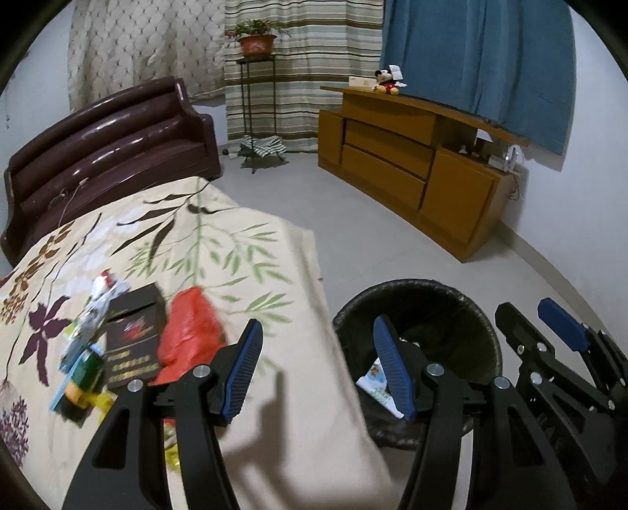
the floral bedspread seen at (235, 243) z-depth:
24 cm
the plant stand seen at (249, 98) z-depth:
153 cm
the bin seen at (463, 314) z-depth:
31 cm
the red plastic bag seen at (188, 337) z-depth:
12 cm
